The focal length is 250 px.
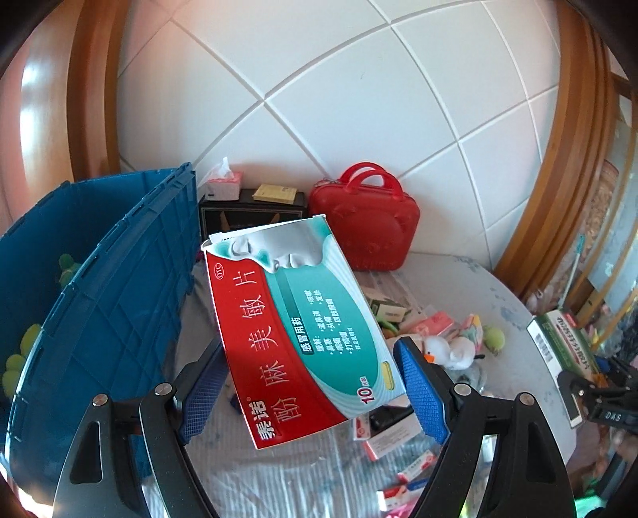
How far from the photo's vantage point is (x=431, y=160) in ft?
2.175

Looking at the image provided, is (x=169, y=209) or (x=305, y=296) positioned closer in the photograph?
(x=305, y=296)

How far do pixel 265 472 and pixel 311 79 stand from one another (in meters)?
0.847

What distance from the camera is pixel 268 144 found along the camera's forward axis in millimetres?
602

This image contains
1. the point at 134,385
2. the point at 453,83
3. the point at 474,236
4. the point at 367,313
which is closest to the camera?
the point at 367,313

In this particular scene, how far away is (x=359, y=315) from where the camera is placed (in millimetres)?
108

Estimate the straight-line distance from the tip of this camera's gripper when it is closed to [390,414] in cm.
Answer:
34.9

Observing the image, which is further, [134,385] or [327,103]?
[327,103]

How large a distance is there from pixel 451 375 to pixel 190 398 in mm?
449

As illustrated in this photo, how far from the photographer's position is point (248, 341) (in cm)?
9.8

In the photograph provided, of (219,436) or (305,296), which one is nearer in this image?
(305,296)

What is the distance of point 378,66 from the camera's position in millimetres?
472

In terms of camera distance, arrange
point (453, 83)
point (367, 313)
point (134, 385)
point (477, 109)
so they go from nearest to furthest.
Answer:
point (367, 313), point (134, 385), point (453, 83), point (477, 109)

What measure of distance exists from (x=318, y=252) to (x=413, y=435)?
0.411m

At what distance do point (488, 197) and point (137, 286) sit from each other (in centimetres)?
108.0

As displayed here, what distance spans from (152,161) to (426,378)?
0.813 metres

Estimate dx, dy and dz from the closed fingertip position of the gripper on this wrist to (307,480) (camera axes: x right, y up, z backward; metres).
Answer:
(-0.011, -0.298, -0.155)

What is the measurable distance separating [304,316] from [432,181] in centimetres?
79.1

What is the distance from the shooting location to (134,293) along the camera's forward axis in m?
0.236

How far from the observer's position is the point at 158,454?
4.1cm

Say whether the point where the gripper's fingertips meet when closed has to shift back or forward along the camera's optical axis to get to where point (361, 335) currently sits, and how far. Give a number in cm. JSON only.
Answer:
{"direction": "back", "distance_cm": 2.8}

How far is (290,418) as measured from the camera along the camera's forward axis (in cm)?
8.3

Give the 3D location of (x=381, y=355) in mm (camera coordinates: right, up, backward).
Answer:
(29, -36, -99)

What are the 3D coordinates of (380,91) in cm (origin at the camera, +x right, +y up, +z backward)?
(18.1, 49.6, -52.1)

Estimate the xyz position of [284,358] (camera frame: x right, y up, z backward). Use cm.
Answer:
(-1.2, -3.6, -9.5)

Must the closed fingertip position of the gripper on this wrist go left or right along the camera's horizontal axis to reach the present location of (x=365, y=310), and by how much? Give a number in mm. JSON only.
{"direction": "right", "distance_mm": 24}

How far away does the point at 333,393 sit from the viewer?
89 millimetres
